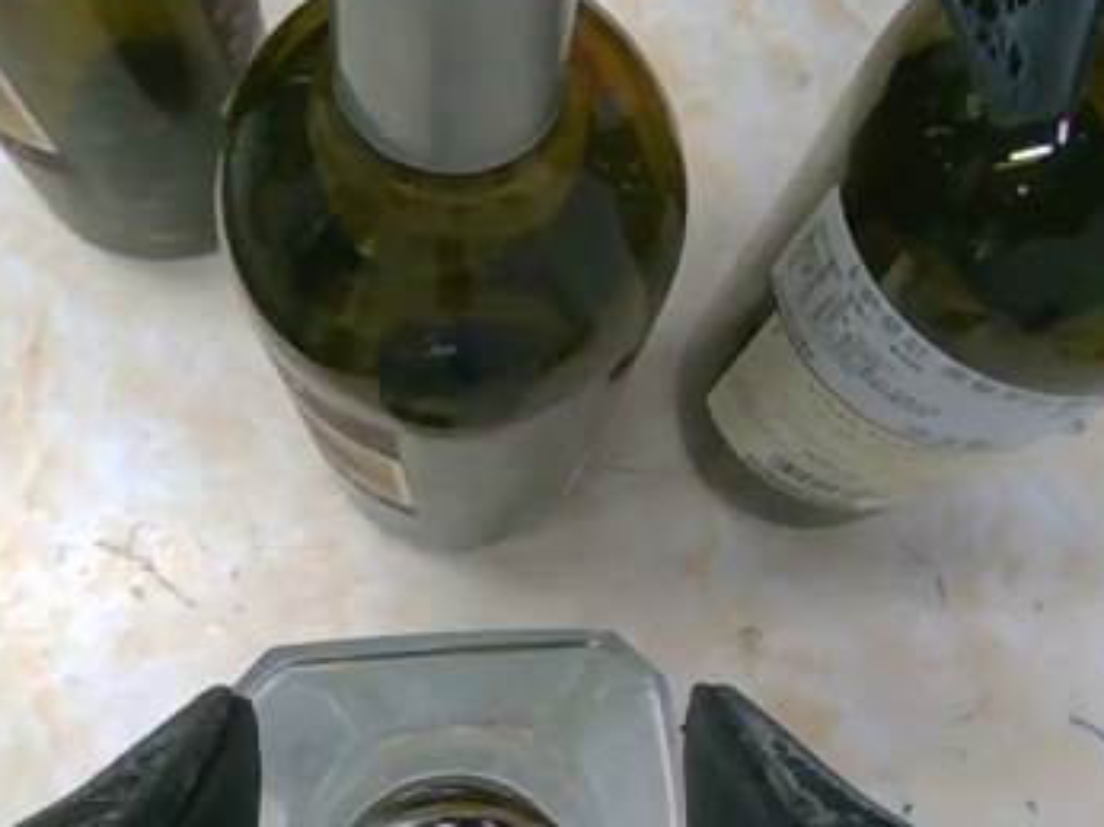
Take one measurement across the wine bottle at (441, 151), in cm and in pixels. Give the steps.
True size ≈ 6.8 cm
Edge pixels: (224, 151), (681, 151)
Apparent size = 681 − 224 = 457 px
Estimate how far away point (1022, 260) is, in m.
0.199
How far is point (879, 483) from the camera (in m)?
0.307
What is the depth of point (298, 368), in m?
0.218
